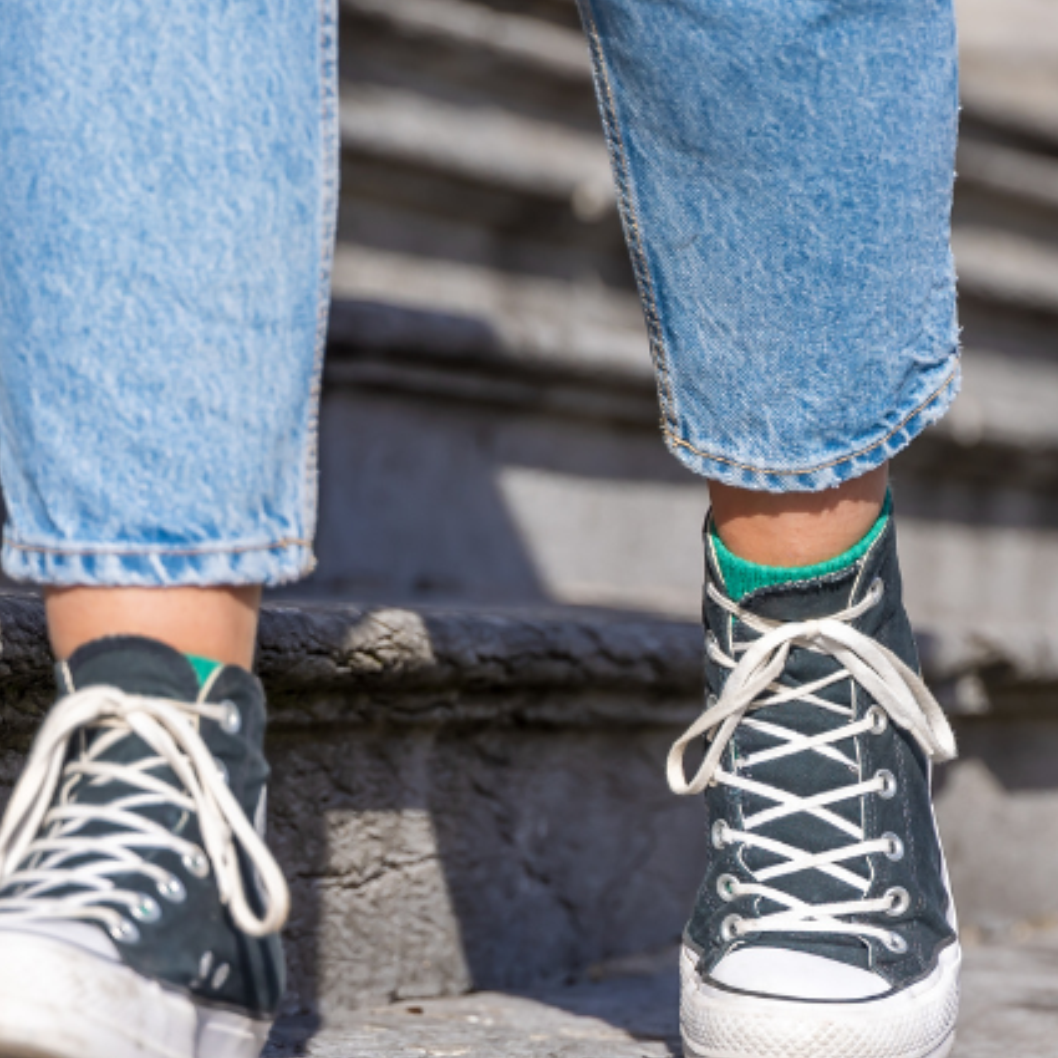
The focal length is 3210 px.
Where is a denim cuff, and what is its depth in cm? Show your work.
Pixel: (158, 566)
Edge pixels: (1, 566), (314, 563)
Span in pixels = √((314 - 1)² + (566 - 563)²) = 313 px
True span ≈ 10.8 cm
Depth = focal length × true span / span in pixels = 3210 × 10.8 / 313 = 110.8 cm
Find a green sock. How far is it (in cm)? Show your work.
Pixel: (787, 573)
Edge pixels: (725, 578), (887, 526)
Span in pixels = √((887 - 725)² + (578 - 526)²) = 170 px
True span ≈ 6.5 cm
Depth = focal length × true span / span in pixels = 3210 × 6.5 / 170 = 122.7 cm
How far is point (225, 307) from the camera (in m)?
1.101
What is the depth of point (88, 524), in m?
1.094
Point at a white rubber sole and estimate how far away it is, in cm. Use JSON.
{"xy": [56, 1034], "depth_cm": 103.6}
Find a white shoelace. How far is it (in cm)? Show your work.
Pixel: (820, 805)
Edge pixels: (802, 932), (812, 621)
Span in pixels = √((812 - 802)² + (932 - 621)²) = 311 px
True span ≈ 11.8 cm
Depth = focal length × true span / span in pixels = 3210 × 11.8 / 311 = 121.8 cm
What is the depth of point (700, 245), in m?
1.204
